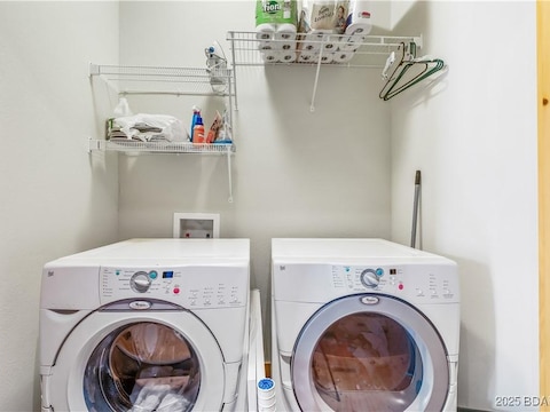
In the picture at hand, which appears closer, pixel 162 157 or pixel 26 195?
pixel 26 195

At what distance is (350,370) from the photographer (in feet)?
3.55

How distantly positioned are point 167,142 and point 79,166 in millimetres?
435

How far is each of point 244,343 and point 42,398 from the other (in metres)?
0.65

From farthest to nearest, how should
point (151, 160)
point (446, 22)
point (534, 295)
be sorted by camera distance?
point (151, 160) → point (446, 22) → point (534, 295)

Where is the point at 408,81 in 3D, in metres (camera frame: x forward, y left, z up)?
(1.51, -0.72, 0.68)

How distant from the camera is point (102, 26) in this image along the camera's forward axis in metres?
1.50

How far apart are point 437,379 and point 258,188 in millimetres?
1245

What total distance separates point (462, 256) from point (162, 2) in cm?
216

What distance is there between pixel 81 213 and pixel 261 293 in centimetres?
108

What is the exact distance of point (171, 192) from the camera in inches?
67.1

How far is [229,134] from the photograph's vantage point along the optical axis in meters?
1.51

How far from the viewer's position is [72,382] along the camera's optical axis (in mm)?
849

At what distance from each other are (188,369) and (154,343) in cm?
16

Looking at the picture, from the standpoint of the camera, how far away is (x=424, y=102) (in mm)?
1420

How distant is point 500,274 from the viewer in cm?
99

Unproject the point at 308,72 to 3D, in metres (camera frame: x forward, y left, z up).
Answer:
(1.75, -0.21, 0.85)

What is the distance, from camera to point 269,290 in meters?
1.72

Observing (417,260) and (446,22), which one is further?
(446,22)

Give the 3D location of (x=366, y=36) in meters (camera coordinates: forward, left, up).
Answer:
(1.35, -0.44, 0.83)

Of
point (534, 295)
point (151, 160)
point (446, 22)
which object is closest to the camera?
point (534, 295)

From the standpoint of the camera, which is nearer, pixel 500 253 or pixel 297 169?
pixel 500 253

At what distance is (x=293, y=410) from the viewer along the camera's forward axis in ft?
3.03
